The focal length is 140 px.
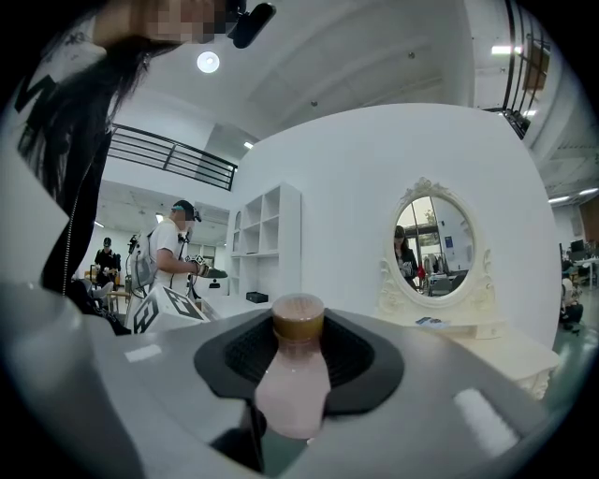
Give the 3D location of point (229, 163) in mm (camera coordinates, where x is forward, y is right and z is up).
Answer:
(3182, -1822, 1948)

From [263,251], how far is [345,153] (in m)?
1.128

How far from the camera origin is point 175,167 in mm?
2442

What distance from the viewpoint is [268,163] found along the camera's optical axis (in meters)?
1.997

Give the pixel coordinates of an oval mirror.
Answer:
(436, 244)

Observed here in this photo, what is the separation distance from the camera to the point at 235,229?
1.704 m

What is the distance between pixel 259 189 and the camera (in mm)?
2011

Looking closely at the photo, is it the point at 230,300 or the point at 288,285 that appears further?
the point at 230,300

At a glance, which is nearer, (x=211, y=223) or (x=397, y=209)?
(x=397, y=209)

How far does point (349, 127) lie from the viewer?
108.8 centimetres

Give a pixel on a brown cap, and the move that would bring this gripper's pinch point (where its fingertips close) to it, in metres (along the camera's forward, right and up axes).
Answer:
(298, 316), offset (-0.022, 0.006, 0.002)

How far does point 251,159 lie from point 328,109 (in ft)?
9.843

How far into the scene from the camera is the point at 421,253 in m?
0.652

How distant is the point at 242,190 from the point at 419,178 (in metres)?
2.669

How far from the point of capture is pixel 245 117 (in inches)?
129.31

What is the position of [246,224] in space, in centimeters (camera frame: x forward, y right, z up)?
(159.4, -62.9, 16.8)

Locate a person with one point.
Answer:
(172, 252)

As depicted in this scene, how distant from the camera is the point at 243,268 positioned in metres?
1.499

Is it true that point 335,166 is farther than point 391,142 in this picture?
Yes

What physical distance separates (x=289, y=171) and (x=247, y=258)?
1.129 metres
